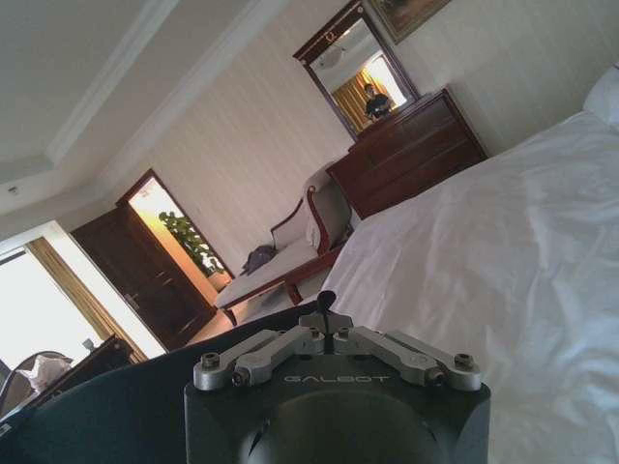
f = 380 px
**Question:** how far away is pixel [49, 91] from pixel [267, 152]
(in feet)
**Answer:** 6.4

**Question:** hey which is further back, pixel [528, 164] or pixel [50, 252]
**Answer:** pixel [50, 252]

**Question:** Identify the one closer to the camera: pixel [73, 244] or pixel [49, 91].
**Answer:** pixel [49, 91]

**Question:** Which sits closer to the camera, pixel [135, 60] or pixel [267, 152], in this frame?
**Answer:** pixel [135, 60]

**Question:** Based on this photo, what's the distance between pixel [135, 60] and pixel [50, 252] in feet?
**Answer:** 9.4

